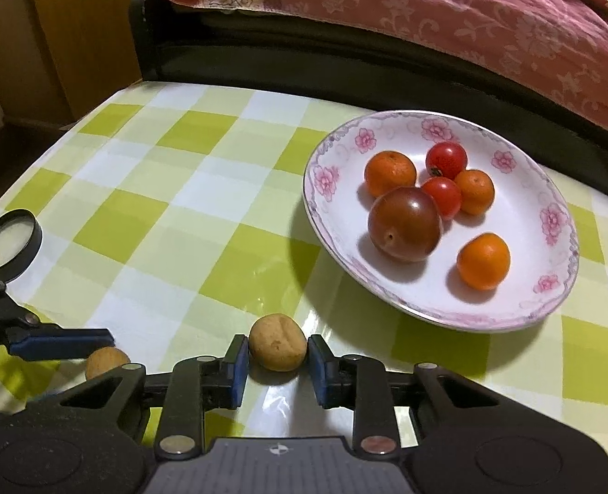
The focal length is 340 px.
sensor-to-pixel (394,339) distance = 17 cm
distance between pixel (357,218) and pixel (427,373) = 14 cm
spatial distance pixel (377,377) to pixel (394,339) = 9 cm
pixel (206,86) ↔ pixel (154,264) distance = 22 cm
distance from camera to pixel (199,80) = 33 cm
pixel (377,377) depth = 9 cm
